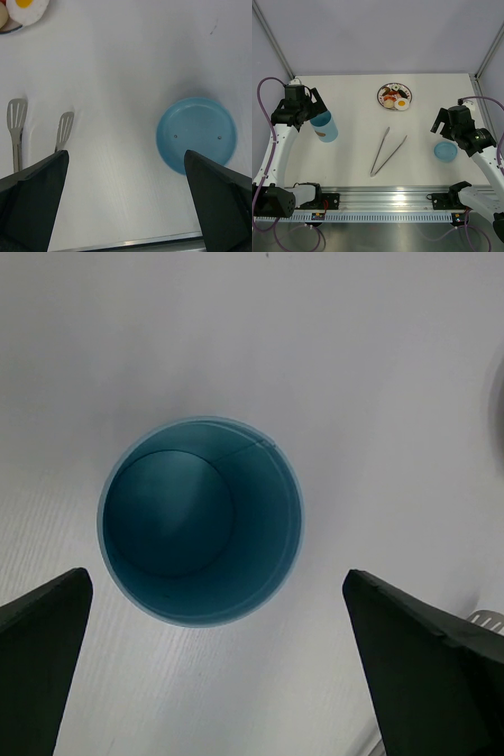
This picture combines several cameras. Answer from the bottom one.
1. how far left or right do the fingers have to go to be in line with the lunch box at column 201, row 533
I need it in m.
Left by 0.020 m.
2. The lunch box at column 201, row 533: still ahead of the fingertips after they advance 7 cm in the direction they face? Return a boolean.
True
